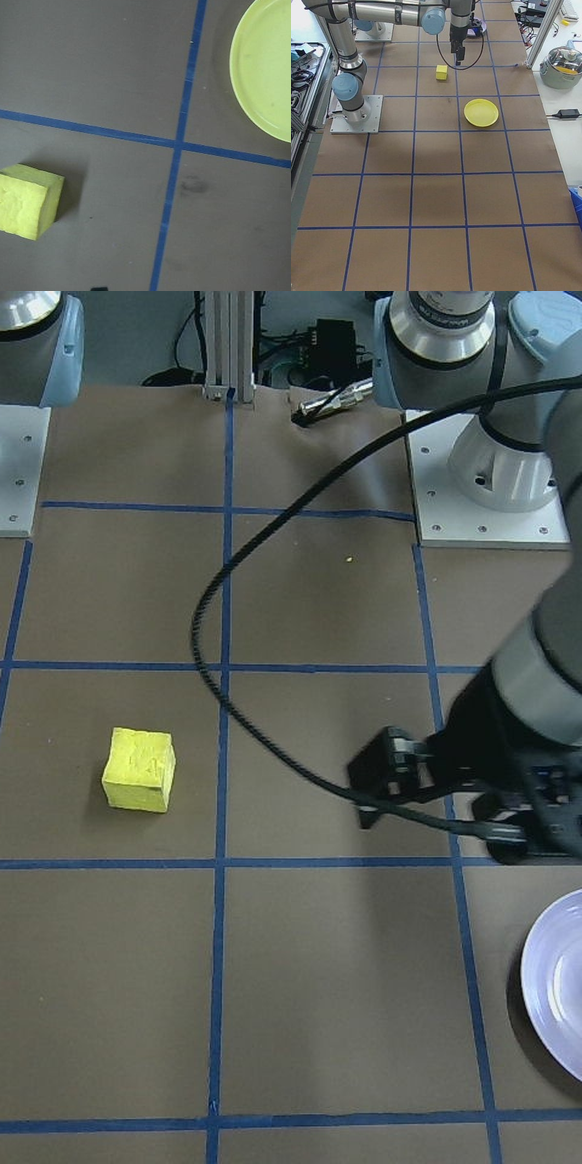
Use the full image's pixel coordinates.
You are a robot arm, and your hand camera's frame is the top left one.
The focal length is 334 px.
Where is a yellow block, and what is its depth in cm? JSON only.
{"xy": [22, 201], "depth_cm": 35.4}
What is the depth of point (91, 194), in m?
0.413
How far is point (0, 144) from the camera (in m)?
0.399
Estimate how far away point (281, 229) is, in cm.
42.7
